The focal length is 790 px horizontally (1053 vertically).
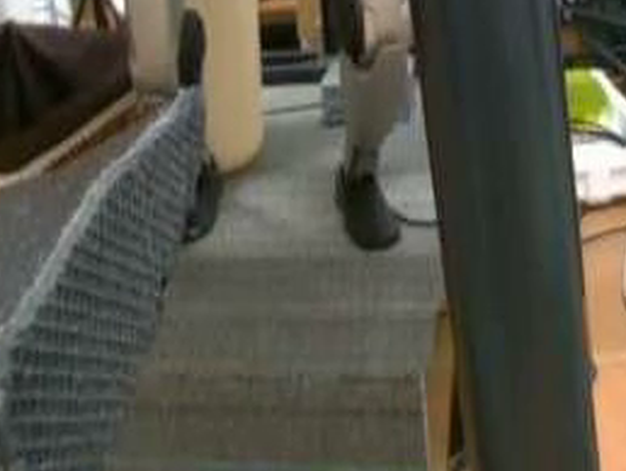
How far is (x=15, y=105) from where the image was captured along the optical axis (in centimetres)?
145.2

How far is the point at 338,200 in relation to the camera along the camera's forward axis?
4.286 feet

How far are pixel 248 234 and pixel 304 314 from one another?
0.791 feet

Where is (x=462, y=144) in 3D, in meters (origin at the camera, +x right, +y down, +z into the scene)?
(0.051, -0.023, 0.263)

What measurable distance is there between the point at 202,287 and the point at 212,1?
405 mm

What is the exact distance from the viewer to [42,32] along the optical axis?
1.426 m

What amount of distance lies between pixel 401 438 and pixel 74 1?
77.56 inches

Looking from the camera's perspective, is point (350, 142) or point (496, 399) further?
point (350, 142)

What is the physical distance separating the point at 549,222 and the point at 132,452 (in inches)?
34.34

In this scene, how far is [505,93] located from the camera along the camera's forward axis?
0.254 meters

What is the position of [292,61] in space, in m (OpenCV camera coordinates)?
(-0.046, -0.321, 1.937)

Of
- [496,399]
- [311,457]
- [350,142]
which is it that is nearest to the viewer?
[496,399]

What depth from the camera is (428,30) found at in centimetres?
26.0

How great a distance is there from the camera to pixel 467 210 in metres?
0.268

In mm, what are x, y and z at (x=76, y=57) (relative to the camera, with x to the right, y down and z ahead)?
(-394, -233, 1412)

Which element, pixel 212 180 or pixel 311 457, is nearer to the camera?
pixel 311 457

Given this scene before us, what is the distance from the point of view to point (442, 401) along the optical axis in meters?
0.977

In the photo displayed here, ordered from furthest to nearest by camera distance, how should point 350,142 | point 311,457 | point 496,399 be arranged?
point 350,142 > point 311,457 > point 496,399

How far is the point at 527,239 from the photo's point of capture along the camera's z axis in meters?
0.263

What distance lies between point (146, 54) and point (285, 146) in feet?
1.725

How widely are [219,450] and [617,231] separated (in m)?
0.739

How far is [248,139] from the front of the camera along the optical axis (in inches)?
57.91
